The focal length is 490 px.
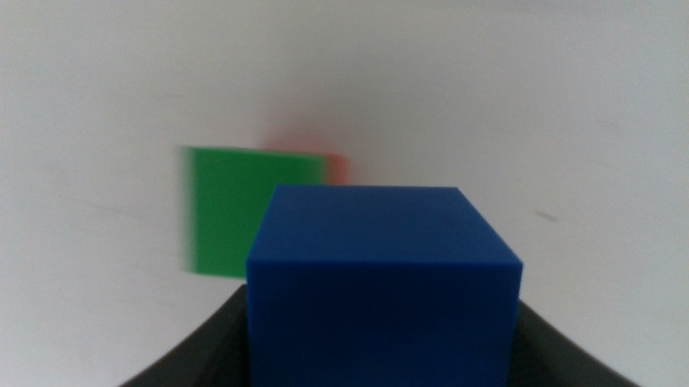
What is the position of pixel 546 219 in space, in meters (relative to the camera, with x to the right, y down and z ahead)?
(0.115, 0.016, 0.280)

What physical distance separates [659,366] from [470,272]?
0.835 feet

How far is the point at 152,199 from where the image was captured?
0.30 m

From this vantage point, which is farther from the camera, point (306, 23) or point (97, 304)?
point (97, 304)

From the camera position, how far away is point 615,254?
277 mm

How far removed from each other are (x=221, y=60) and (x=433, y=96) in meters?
0.12

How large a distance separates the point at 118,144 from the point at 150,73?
0.05 meters

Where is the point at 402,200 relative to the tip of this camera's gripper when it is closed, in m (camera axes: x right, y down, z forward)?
(0.010, -0.029, 0.022)

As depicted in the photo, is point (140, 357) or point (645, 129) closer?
point (645, 129)

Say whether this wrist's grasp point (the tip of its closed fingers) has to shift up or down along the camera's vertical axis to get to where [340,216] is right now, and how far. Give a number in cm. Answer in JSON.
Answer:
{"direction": "up", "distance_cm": 2.5}

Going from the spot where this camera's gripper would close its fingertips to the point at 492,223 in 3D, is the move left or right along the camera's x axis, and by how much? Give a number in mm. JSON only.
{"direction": "right", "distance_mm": 79}

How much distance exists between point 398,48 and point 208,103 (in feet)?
0.38

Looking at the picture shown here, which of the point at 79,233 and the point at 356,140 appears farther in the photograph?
the point at 79,233

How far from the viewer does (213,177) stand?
180 millimetres

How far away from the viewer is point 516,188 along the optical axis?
279mm

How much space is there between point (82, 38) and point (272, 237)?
24.9 cm

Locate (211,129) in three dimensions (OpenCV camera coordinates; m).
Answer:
(-0.079, -0.038, 0.290)

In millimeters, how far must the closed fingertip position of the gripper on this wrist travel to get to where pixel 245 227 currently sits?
78

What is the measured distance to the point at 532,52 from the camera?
0.27 metres

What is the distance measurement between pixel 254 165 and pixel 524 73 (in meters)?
0.17

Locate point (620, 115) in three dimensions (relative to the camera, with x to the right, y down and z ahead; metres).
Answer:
(0.152, -0.043, 0.270)

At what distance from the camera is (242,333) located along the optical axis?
9.6 centimetres

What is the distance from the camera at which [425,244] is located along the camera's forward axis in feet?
0.35

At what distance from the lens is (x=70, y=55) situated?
291 millimetres

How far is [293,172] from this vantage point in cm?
17.7
